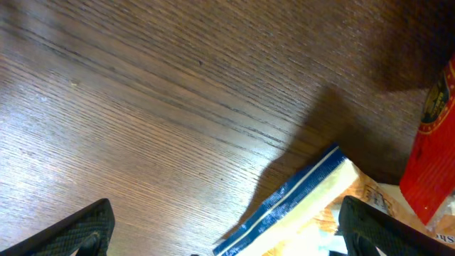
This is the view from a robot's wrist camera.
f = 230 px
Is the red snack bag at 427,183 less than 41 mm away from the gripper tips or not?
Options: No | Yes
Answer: No
